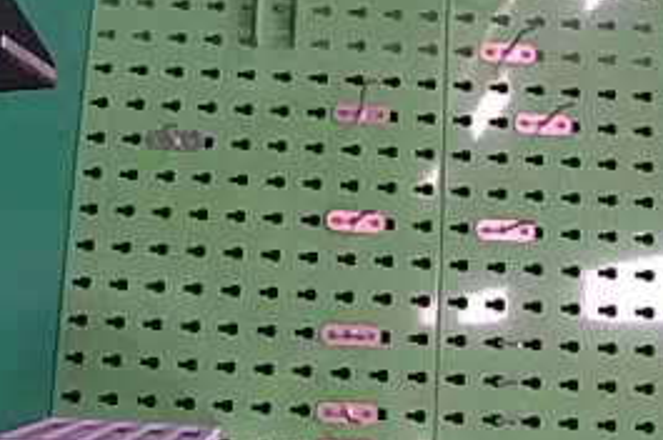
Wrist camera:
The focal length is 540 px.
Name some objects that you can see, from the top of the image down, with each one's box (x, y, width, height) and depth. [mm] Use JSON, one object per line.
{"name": "pink pegboard hook", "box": [480, 42, 58, 23], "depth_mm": 738}
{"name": "pink pegboard hook", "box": [335, 102, 58, 23], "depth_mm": 731}
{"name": "pink pegboard hook", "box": [515, 102, 63, 36], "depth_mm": 726}
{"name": "pink pegboard hook", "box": [325, 210, 63, 25], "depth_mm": 716}
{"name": "pink pegboard hook", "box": [478, 218, 62, 24], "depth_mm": 714}
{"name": "pink pegboard hook", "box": [320, 322, 65, 26], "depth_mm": 705}
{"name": "pink pegboard hook", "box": [318, 402, 62, 23], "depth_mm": 692}

